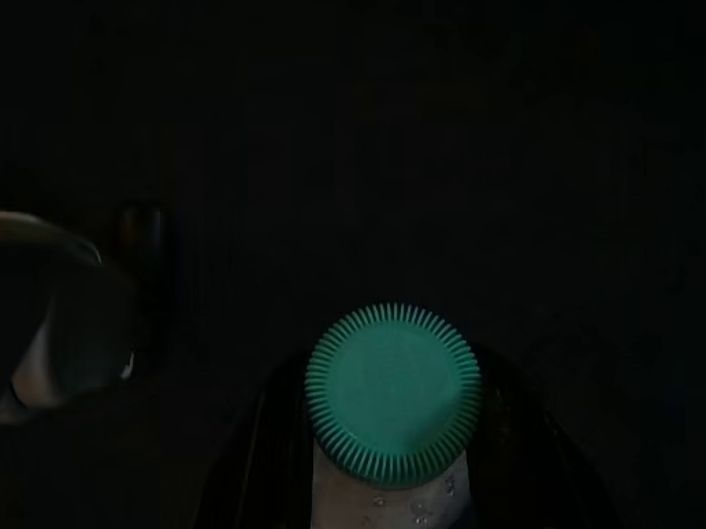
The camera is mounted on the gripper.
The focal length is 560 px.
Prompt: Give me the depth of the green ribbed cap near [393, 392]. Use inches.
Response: approx. 3.3 in

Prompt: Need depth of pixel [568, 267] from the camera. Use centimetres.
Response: approx. 65.2 cm

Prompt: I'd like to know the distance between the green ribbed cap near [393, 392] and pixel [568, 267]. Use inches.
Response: approx. 24.4 in

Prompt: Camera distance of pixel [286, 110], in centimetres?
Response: approx. 57.5 cm

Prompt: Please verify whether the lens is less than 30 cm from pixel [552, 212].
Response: no

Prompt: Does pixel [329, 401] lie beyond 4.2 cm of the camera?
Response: yes

